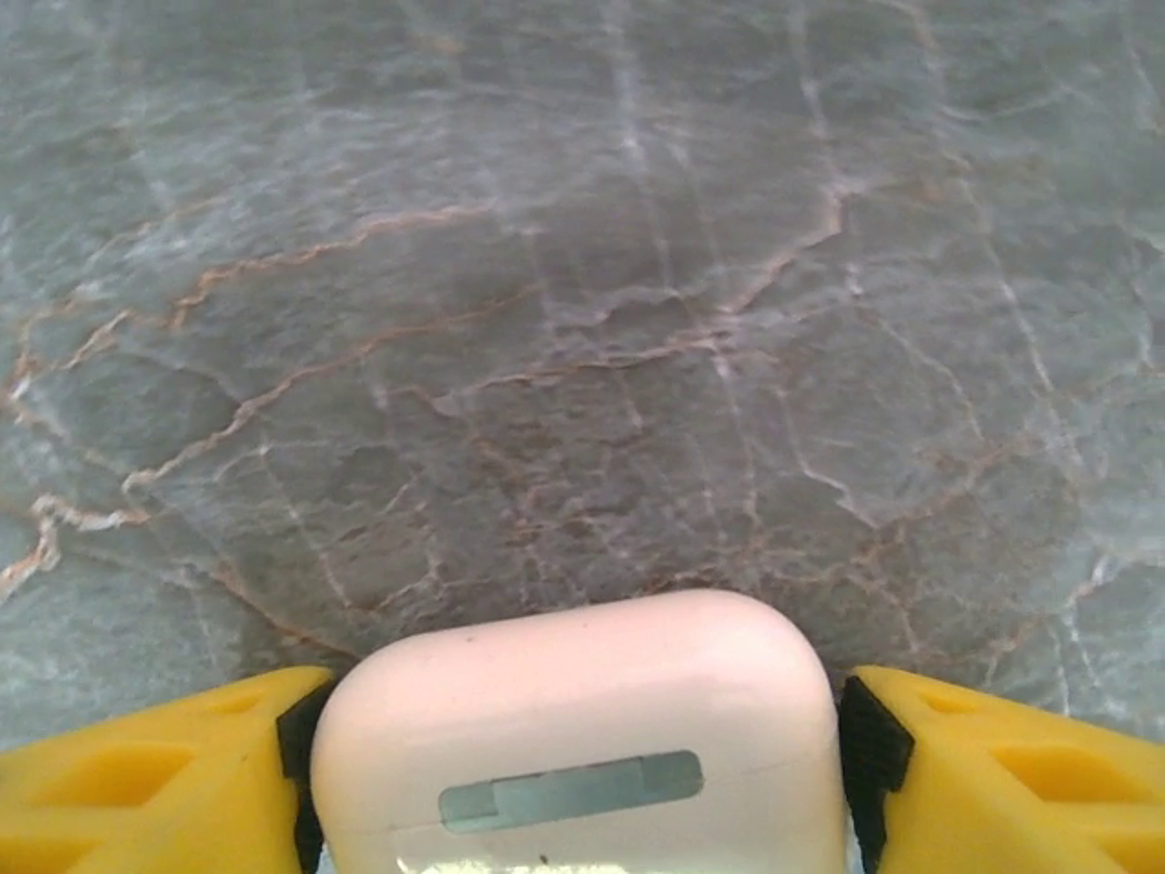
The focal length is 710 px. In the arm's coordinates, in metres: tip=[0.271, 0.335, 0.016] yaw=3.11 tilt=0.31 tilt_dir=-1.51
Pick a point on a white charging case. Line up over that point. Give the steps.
White charging case: at (648, 736)
Spot straight below the gripper: (592, 698)
Offset right in the picture ~ 0.007 m
Offset up in the picture ~ 0.006 m (measured parallel to the ground, though from here the point appears below the landing spot)
Picture right, in the arm's axes = (cos(yaw), sin(yaw)) = (cos(3.11), sin(3.11)) = (-1.000, 0.032)
Picture up, in the arm's axes = (-sin(yaw), cos(yaw)) = (-0.032, -1.000)
Move = offset right * picture right + offset up * picture up = 0.007 * (-1.000, 0.032) + 0.006 * (-0.032, -1.000) = (-0.007, -0.006) m
Goal = tip + move = (0.271, 0.335) + (-0.007, -0.006) = (0.264, 0.329) m
Distance to move = sqrt((-0.007)**2 + (-0.006)**2) = 0.009 m
Already lined up (within 0.02 m)? 0.009 < 0.02, so yes
